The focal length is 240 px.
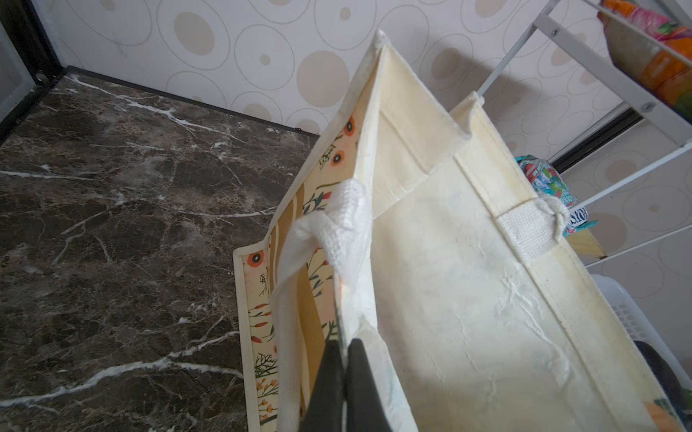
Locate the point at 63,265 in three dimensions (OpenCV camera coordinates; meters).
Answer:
(-0.297, 0.047, 0.256)

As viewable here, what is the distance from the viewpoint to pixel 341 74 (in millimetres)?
476

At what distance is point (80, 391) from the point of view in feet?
0.71

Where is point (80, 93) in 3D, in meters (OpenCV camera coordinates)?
(-0.397, -0.177, 0.364)

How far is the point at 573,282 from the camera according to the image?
18.5cm

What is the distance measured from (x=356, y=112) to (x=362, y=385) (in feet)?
0.40

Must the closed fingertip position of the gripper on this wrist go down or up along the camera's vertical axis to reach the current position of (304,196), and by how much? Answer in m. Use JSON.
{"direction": "up", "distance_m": 0.065}

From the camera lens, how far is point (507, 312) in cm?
21.4

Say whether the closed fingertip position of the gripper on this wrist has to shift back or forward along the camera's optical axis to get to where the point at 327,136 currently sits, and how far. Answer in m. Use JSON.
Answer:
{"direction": "forward", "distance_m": 0.064}

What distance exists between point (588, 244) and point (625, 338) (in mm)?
337

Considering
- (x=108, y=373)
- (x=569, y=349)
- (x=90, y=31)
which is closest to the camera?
(x=569, y=349)

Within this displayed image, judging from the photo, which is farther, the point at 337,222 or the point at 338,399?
the point at 337,222

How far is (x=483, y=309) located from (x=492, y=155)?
132 mm

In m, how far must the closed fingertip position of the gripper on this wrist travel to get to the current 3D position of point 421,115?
0.13

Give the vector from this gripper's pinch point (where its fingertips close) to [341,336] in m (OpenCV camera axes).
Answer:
(0.000, -0.012, -0.009)

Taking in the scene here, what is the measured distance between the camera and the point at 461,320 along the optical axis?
240mm

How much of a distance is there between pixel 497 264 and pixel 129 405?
0.36 m

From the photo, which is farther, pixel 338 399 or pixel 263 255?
pixel 263 255

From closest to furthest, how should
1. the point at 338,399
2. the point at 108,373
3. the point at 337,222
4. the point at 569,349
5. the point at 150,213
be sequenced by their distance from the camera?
the point at 338,399 < the point at 337,222 < the point at 569,349 < the point at 108,373 < the point at 150,213

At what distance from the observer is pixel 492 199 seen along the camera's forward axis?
0.20m

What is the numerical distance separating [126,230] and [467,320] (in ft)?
1.32

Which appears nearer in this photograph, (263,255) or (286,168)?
(263,255)

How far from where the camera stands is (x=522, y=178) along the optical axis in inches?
7.29

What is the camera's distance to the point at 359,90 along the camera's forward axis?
0.458ft

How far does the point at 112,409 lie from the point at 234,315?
0.12 meters

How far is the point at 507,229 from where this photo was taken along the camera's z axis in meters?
0.20

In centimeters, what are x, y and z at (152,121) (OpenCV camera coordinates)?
(-30.9, -14.6, 39.0)
